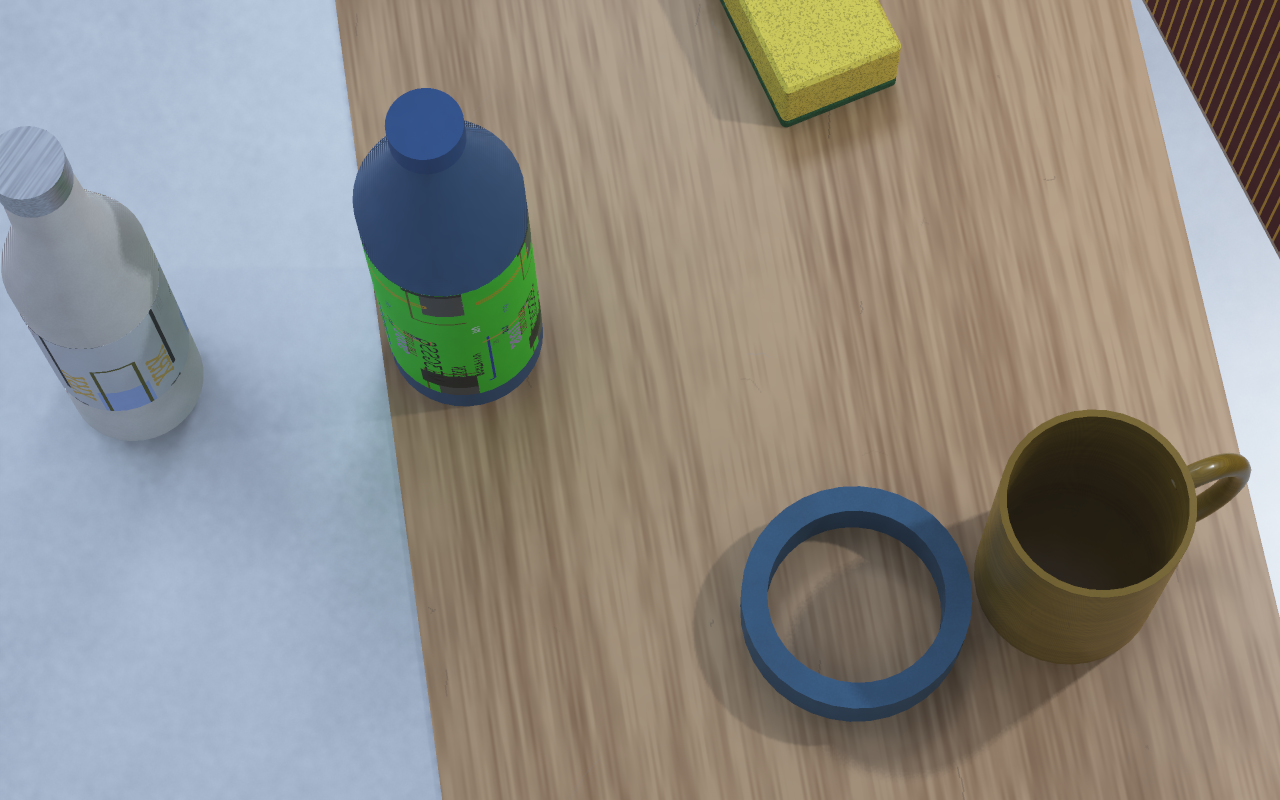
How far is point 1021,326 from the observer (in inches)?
50.06

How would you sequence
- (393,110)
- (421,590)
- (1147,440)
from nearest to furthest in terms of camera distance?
(393,110) → (1147,440) → (421,590)

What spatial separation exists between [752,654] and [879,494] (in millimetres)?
88

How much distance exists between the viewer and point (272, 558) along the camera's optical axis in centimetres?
124.2

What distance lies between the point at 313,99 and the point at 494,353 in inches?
7.22

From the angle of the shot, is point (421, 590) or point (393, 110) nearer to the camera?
point (393, 110)

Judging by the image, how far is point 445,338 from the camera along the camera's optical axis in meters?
1.184

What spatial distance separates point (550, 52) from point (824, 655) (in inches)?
12.39

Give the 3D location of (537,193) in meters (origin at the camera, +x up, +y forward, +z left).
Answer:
(0.095, 1.297, 0.047)

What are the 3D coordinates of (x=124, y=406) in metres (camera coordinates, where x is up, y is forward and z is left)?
(-0.003, 1.219, 0.222)

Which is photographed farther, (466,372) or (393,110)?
(466,372)

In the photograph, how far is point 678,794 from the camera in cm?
120.1

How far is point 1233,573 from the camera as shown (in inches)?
48.46

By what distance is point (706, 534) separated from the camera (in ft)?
4.070

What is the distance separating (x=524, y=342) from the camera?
1230mm

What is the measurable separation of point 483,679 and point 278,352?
0.589ft

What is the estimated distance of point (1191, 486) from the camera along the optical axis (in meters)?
1.134
